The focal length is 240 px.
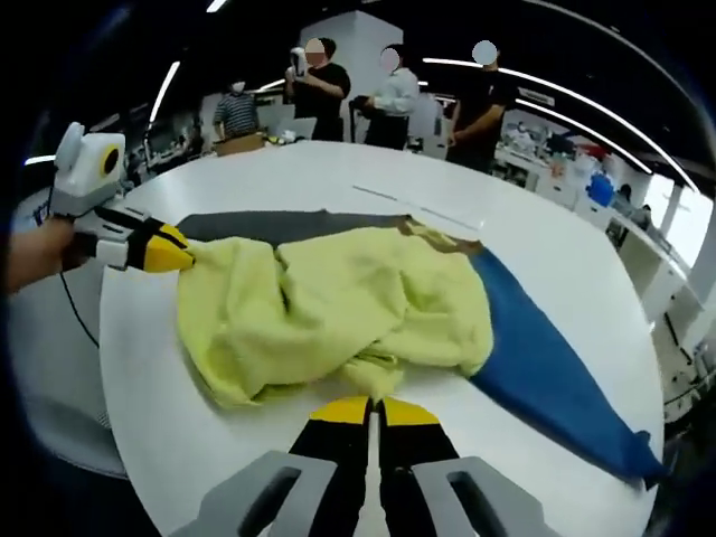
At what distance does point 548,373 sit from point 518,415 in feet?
0.202

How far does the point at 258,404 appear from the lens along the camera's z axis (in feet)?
0.476

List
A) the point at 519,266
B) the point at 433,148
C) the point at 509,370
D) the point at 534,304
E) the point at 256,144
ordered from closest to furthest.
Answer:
1. the point at 509,370
2. the point at 534,304
3. the point at 519,266
4. the point at 256,144
5. the point at 433,148

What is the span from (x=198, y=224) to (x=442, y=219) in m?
0.469

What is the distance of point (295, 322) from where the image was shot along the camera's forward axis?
0.151m

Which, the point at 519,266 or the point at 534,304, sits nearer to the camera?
the point at 534,304

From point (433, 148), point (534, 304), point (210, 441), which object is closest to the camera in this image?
point (210, 441)

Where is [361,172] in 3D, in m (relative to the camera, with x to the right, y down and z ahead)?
(-0.022, -0.316, 0.603)

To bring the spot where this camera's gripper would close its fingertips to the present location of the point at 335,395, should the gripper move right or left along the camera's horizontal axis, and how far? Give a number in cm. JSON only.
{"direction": "left", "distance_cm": 3.7}

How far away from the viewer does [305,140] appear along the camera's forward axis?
1.229m

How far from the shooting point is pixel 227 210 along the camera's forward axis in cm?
41.0

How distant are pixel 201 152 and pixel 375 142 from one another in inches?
151.28

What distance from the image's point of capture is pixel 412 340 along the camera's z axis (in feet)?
0.586

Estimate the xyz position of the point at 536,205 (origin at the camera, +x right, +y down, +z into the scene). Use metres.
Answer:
(0.512, -0.251, 0.566)

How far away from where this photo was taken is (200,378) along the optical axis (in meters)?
0.158

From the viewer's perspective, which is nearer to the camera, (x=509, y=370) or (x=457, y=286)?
(x=509, y=370)

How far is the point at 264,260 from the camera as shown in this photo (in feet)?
0.589

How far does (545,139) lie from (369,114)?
4.550 metres

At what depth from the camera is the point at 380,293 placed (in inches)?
7.95

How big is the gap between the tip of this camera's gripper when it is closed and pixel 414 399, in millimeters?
53

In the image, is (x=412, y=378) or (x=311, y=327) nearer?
(x=311, y=327)

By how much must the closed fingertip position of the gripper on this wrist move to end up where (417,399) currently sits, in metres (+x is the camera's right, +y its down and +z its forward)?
(0.025, 0.031, 0.037)

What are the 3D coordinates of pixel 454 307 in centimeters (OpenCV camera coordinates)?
(7.3, 1.7, 19.5)

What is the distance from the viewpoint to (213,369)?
0.134 metres

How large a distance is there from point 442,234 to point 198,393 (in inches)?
14.13

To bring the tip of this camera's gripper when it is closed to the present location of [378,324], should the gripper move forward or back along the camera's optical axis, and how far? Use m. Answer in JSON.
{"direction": "forward", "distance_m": 0.050}

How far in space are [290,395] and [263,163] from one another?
0.868 m
